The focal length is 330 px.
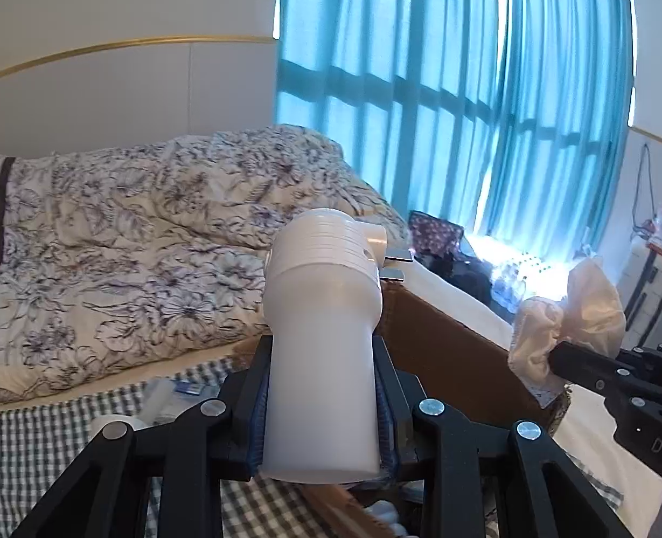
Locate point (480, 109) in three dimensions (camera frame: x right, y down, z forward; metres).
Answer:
(0.964, -1.012, 1.795)

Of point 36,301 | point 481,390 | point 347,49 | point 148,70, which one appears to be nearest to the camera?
point 481,390

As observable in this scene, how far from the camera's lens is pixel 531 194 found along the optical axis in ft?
6.21

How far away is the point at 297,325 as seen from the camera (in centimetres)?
8.9

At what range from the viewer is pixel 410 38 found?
1350 mm

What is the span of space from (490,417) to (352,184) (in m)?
0.58

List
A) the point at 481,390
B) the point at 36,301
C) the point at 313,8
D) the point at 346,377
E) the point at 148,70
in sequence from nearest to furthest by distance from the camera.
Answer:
the point at 346,377, the point at 481,390, the point at 36,301, the point at 148,70, the point at 313,8

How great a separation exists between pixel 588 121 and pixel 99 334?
2325 millimetres

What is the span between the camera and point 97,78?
0.75 meters

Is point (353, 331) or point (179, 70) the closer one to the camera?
point (353, 331)

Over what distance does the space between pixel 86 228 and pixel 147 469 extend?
2.311 feet

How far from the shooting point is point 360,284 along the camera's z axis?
0.10 meters

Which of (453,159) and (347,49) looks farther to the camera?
(453,159)

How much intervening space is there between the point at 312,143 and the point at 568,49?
1881mm

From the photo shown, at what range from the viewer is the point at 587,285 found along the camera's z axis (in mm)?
132

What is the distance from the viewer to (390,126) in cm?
154.1

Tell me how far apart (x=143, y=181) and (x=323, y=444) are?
2.468 feet

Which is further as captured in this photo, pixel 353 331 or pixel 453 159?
pixel 453 159

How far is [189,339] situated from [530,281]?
5.477 ft

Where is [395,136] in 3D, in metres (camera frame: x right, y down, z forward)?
(0.336, -0.682, 1.604)

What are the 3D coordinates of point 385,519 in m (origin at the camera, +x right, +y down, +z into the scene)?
(0.053, 0.233, 0.242)

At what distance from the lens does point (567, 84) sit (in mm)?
1410

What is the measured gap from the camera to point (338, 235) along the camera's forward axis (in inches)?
4.03
